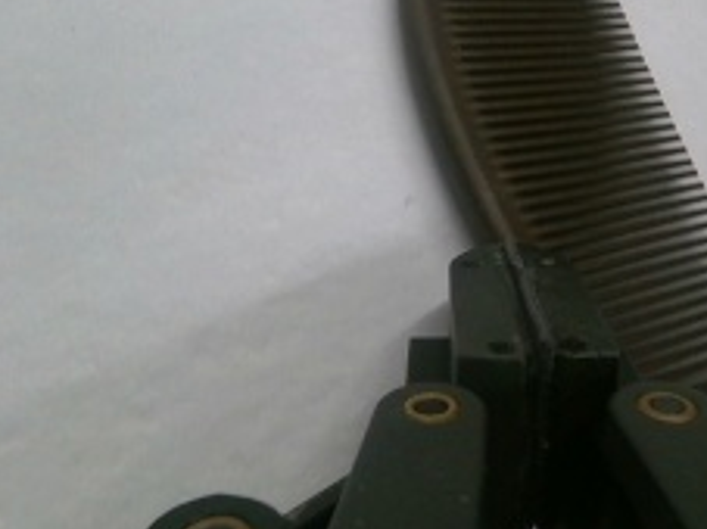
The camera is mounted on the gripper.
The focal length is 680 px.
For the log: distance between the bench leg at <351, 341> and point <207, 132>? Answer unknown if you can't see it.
unknown
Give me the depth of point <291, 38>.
about 121 mm
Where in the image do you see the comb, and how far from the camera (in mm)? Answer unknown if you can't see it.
<587, 154>, 113 mm
